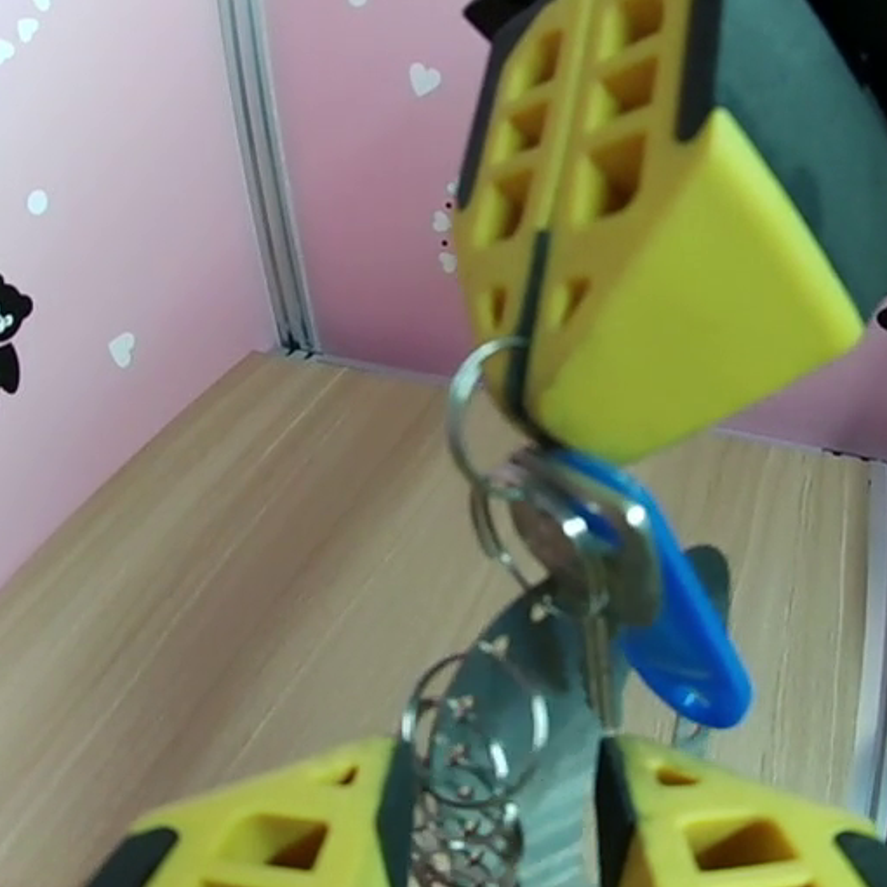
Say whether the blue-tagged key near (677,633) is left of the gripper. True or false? false
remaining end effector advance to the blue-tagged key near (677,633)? Estimated 0.7 cm.
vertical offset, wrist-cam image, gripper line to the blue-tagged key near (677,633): 1.8 cm up in the tool frame.
